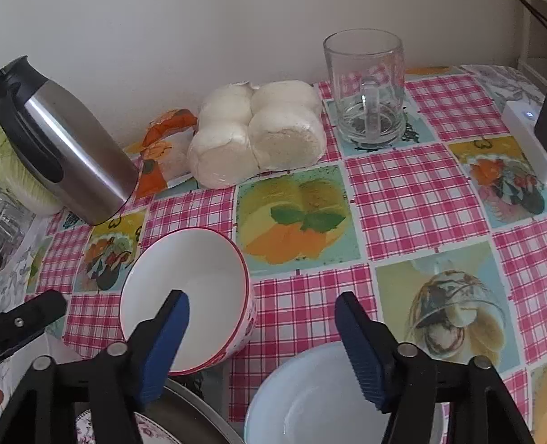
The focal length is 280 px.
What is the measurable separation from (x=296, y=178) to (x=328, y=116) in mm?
115

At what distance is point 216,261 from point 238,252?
0.122 feet

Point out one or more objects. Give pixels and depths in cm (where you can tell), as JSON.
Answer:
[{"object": "glass mug", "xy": [367, 89]}, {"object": "steel thermos", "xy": [65, 147], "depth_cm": 26.6}, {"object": "power strip", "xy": [535, 145]}, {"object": "grey metal tray", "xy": [210, 422], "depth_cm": 13.2}]

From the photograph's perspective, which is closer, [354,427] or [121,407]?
[121,407]

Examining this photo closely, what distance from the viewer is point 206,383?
19.9 cm

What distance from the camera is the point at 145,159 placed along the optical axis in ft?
1.07

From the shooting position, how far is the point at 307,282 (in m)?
0.23

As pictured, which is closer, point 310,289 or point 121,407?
point 121,407

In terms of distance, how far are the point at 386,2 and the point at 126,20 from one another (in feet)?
1.31

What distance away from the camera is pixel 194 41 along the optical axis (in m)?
0.35

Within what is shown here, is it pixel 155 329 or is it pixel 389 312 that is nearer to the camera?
pixel 155 329

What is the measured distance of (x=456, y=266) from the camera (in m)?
0.19

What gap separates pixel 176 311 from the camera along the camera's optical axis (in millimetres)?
98

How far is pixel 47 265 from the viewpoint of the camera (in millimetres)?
343

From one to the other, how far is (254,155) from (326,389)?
0.722 feet

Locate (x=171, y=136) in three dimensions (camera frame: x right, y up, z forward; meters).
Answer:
(-0.138, 0.116, 0.344)

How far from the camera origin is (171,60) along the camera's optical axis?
14.41 inches

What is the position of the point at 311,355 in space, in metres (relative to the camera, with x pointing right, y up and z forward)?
(0.023, -0.077, 0.146)
